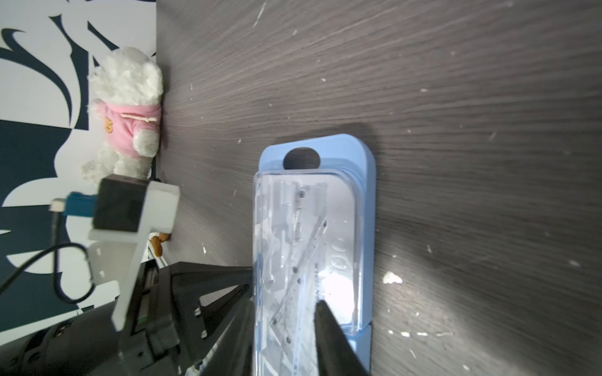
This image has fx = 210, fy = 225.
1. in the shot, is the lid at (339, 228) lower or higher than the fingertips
higher
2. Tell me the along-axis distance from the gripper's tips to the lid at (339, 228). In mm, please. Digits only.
40
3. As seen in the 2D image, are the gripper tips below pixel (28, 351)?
no
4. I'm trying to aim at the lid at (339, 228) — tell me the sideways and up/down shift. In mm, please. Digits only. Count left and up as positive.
[-28, 13]
